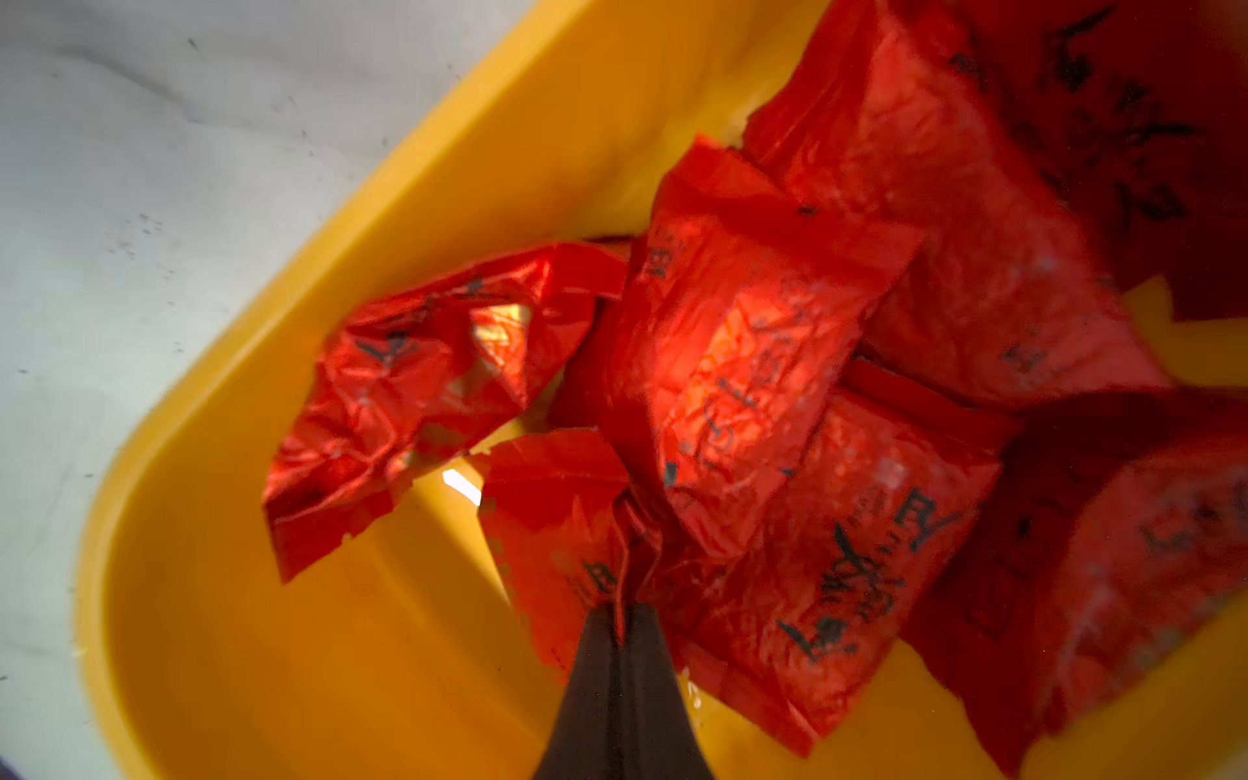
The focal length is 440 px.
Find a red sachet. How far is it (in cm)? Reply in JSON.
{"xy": [444, 355], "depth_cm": 8.2}
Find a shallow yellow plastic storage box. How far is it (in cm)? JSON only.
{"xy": [370, 670], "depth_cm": 11.7}
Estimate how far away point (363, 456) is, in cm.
8.2
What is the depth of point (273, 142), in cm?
13.3
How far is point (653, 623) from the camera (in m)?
0.086
